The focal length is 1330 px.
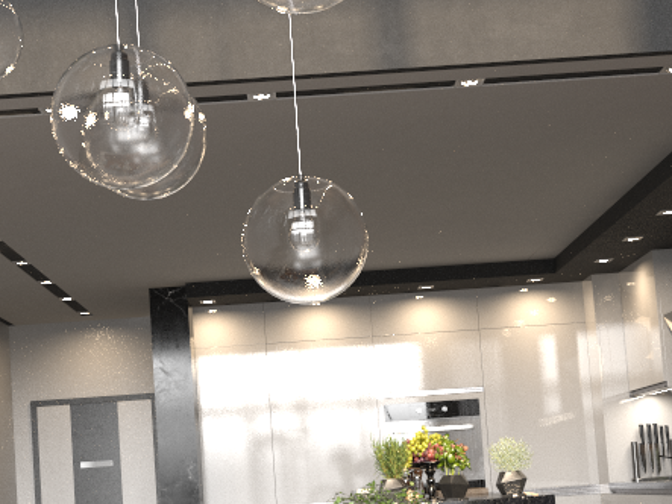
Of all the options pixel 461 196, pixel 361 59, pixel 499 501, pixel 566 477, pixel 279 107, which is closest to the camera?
pixel 361 59

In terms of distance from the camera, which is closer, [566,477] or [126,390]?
[566,477]

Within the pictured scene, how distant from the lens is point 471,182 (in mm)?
6405

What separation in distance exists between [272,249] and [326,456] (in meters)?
6.76

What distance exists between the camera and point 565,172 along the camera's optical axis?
6329mm

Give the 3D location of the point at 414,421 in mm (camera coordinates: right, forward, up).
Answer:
(541, 9065, -1165)

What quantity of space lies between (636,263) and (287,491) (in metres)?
2.76

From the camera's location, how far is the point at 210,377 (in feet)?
29.8

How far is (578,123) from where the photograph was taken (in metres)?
5.47

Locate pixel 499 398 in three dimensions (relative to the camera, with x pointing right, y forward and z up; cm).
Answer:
(113, 912, -101)

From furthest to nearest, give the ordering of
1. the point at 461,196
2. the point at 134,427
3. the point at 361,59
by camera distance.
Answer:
the point at 134,427 > the point at 461,196 > the point at 361,59

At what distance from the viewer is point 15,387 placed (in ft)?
33.2

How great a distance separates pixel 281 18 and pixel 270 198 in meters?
2.26

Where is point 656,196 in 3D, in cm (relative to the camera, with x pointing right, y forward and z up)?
(155, 654, 26)

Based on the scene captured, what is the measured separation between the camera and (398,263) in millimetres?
8584

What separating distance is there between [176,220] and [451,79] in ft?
7.89

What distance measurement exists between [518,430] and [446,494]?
316 centimetres

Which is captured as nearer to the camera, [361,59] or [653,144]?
[361,59]

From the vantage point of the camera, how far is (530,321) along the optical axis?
363 inches

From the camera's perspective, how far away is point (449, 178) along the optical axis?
6274 millimetres

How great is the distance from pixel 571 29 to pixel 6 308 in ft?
18.9

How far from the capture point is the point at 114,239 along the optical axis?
23.4ft

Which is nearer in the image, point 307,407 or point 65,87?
point 65,87
